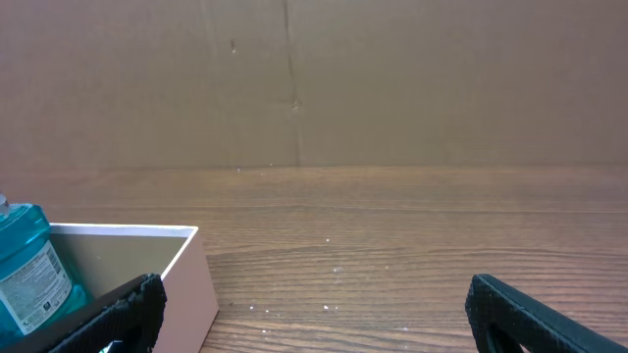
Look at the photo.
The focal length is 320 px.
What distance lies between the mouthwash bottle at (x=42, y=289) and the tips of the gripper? 29.6 centimeters.
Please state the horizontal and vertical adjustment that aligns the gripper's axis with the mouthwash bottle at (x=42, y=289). Left 23.1 centimeters, down 13.1 centimeters.
